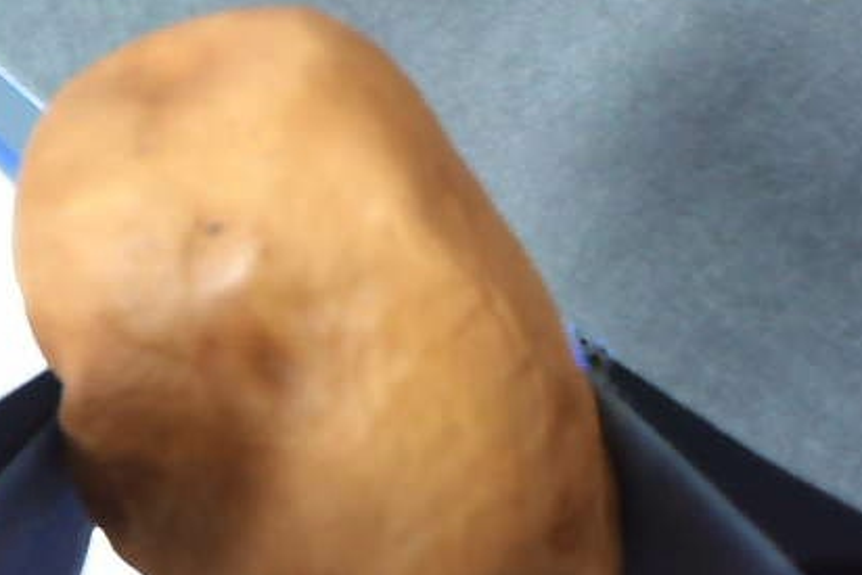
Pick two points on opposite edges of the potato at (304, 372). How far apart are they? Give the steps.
True span ≈ 5.2 cm
Edges: (70, 444), (549, 299)
Apparent span = √((549 - 70)² + (444 - 299)²) = 500 px
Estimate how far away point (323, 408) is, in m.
0.083
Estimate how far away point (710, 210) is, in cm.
25.8
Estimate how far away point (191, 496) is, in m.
0.087
